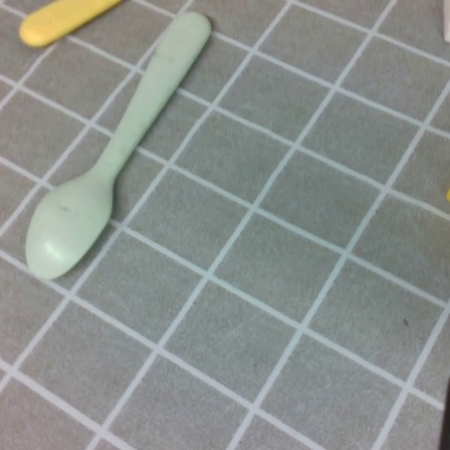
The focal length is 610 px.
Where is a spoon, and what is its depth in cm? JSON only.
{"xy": [71, 215], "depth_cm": 27.3}
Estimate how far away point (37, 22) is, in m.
0.326
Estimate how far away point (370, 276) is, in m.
0.267
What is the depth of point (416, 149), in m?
0.291
